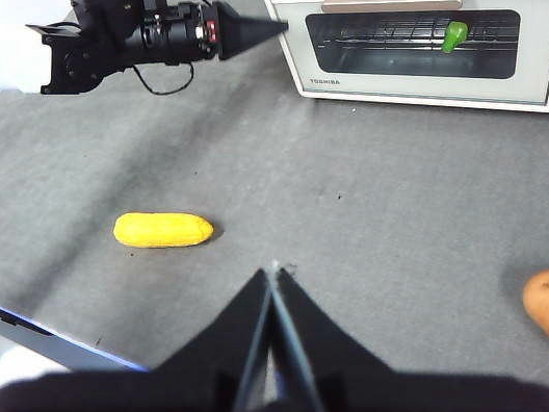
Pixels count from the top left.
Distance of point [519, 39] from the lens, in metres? Its depth is about 0.446 m.
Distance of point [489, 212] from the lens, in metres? Its depth is about 0.491 m.
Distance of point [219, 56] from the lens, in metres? Its depth is about 0.521 m.
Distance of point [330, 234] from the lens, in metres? Its depth is about 0.536 m.
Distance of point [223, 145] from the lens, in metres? Its depth is about 0.667 m.
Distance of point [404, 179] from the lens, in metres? Its depth is about 0.544 m.
